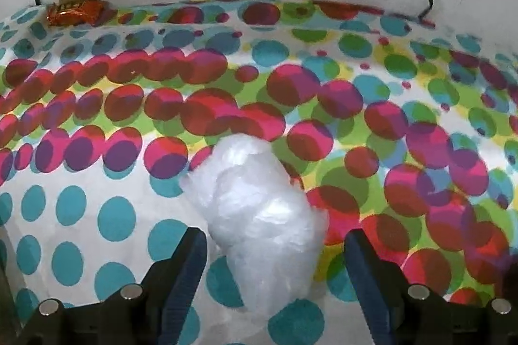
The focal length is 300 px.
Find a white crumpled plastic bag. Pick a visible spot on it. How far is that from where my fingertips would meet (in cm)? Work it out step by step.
Where the fingertips would meet: at (273, 231), depth ≈ 13.1 cm
White crumpled plastic bag: at (258, 217), depth ≈ 10.1 cm
Ahead = object depth - fingertip depth = 10.1 - 13.1 = -3.0 cm
Right of the fingertips ≈ -0.5 cm
Down from the fingertips ≈ -1.3 cm
Total distance = √(ahead² + right² + down²) = √((-3.0)² + (-0.5)² + (-1.3)²) = 3.3 cm
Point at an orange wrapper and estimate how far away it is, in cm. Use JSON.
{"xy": [74, 13], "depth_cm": 20.9}
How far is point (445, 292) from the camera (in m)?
0.116
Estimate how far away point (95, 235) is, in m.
0.132
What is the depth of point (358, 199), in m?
0.141
